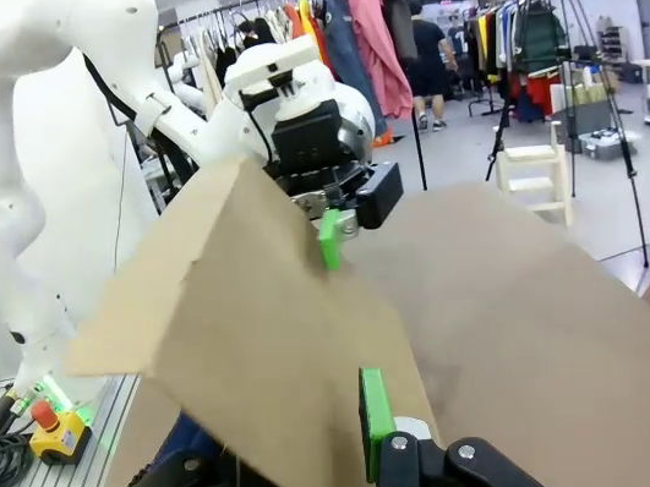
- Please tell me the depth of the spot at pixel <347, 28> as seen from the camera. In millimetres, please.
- 1661 millimetres.
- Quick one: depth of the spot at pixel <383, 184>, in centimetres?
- 29.9 centimetres.
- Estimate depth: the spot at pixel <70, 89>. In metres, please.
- 1.393 metres.
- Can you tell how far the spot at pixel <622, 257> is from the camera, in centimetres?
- 189.2 centimetres.
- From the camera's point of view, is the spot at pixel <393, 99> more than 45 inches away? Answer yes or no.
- Yes.
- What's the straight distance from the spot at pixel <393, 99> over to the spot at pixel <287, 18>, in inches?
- 23.0 inches.
